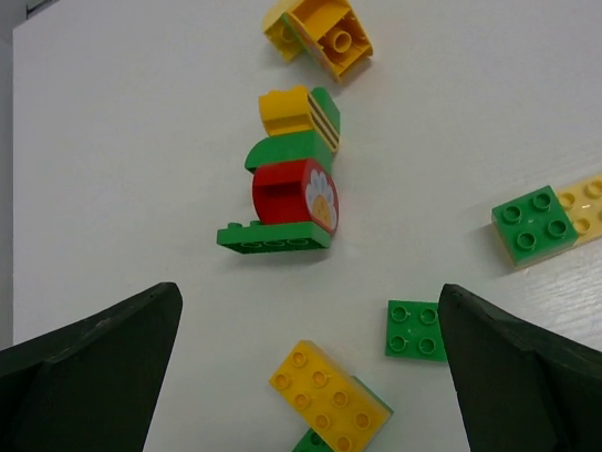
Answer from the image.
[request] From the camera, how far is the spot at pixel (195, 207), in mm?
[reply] 343 mm
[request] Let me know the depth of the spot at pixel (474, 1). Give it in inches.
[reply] 11.7 in
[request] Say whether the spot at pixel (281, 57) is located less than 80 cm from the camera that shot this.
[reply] yes
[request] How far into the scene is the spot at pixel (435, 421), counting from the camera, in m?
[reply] 0.233 m
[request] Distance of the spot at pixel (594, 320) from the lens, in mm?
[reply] 216 mm
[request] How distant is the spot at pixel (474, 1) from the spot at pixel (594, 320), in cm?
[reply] 22.3 cm
